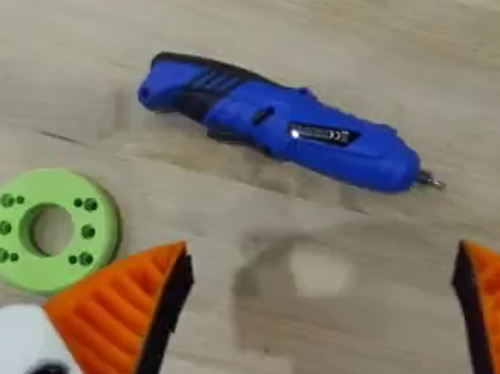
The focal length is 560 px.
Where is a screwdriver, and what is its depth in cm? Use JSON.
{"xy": [286, 121], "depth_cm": 38.0}
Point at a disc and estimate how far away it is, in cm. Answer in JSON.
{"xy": [51, 229], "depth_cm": 41.2}
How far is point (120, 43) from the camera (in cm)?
42.7
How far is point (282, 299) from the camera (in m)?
0.417
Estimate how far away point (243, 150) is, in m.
0.424
